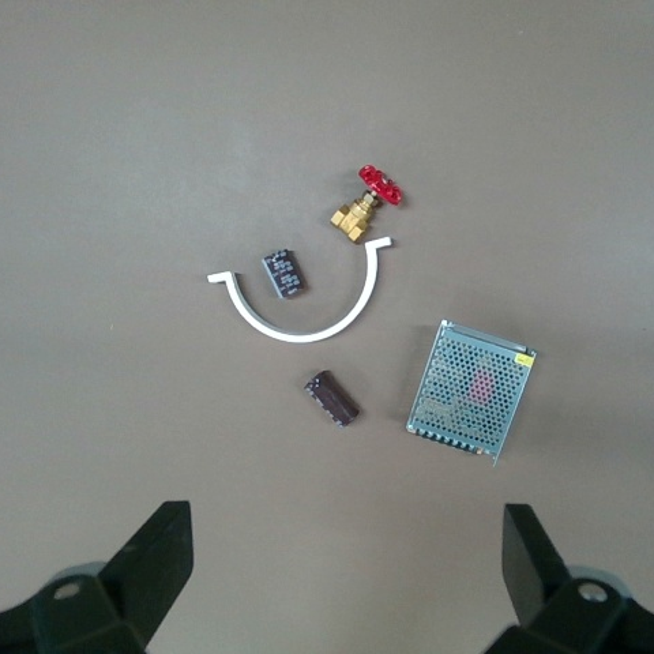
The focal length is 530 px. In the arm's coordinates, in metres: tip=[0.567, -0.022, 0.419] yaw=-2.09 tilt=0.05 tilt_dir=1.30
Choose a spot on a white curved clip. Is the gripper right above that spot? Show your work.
White curved clip: at (371, 245)
Going straight down, the gripper lands at: (388, 350)
Error right in the image ≈ -0.016 m
Error up in the image ≈ 0.114 m
Image right, in the arm's axes = (cos(yaw), sin(yaw)) = (cos(-2.09), sin(-2.09)) = (-0.496, -0.868)
Image up, in the arm's axes = (-sin(yaw), cos(yaw)) = (0.868, -0.496)
Move = error right × image right + error up × image up = -0.016 × (-0.496, -0.868) + 0.114 × (0.868, -0.496) = (0.107, -0.043) m
New position = tip + move = (0.567, -0.022) + (0.107, -0.043) = (0.674, -0.065) m
Distance to move = √(0.107² + (-0.043)²) = 0.115 m
Lined up (within 0.02 m)? 0.115 ≥ 0.02, so no
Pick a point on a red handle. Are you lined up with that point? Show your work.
Red handle: at (374, 177)
Going straight down, the gripper lands at: (388, 350)
Error right in the image ≈ -0.010 m
Error up in the image ≈ 0.179 m
Image right, in the arm's axes = (cos(yaw), sin(yaw)) = (cos(-2.09), sin(-2.09)) = (-0.496, -0.868)
Image up, in the arm's axes = (-sin(yaw), cos(yaw)) = (0.868, -0.496)
Move = error right × image right + error up × image up = -0.010 × (-0.496, -0.868) + 0.179 × (0.868, -0.496) = (0.160, -0.080) m
New position = tip + move = (0.567, -0.022) + (0.160, -0.080) = (0.727, -0.102) m
Distance to move = √(0.160² + (-0.080)²) = 0.179 m
Lined up (within 0.02 m)? 0.179 ≥ 0.02, so no
